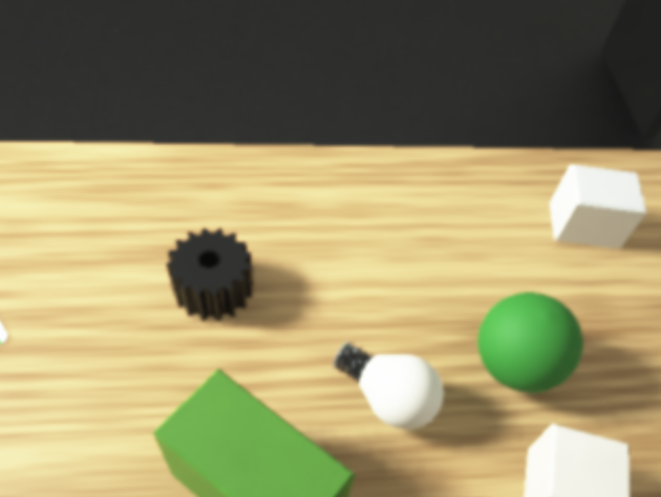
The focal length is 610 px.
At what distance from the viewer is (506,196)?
33.9 cm

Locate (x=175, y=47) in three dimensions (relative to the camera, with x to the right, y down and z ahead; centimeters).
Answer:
(-39.0, -50.1, 160.9)

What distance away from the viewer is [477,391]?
10.36 inches

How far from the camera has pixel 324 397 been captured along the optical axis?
0.842ft

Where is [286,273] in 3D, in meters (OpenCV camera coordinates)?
(-0.021, 0.013, 0.296)

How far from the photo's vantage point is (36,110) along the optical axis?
4.689 ft

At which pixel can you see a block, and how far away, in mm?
(254,470), 189 mm

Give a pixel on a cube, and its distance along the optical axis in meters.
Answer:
(578, 483), 0.211 meters

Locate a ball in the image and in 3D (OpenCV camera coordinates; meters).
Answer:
[529, 342], at (0.078, 0.037, 0.235)

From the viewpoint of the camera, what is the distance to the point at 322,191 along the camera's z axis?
0.331 meters

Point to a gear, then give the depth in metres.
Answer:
[210,284], 0.262 metres

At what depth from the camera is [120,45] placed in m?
1.598

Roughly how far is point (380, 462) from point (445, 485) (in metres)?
0.027

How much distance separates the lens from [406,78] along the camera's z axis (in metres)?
1.598

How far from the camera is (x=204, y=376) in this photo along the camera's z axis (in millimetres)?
259

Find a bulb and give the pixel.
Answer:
(393, 384)

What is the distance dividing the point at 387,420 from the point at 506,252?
0.122 meters
